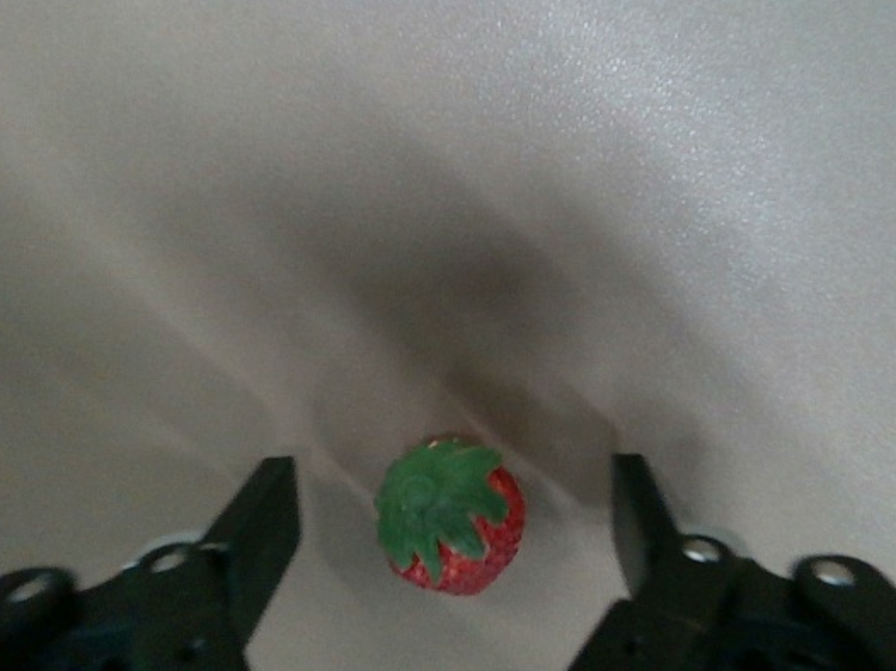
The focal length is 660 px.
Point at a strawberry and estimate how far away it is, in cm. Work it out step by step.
Location: (450, 504)
Opposite edges: (376, 497), (520, 533)
Apparent span = √((520 − 376)² + (533 − 497)²) = 148 px
Actual span ≈ 3.3 cm
Distance = focal length × actual span ÷ apparent span = 660 × 3.3 ÷ 148 = 14.7 cm
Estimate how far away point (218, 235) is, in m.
0.155
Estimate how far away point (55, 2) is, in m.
0.150
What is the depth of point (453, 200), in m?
0.150
